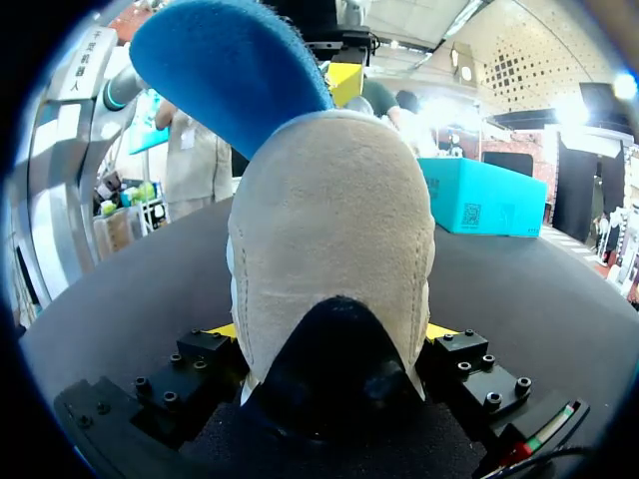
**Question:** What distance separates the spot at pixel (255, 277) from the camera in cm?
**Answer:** 6.3 cm.

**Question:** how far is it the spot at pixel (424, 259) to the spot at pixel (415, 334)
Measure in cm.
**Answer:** 2.8 cm.

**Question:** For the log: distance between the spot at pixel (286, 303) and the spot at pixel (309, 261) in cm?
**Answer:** 1.5 cm.

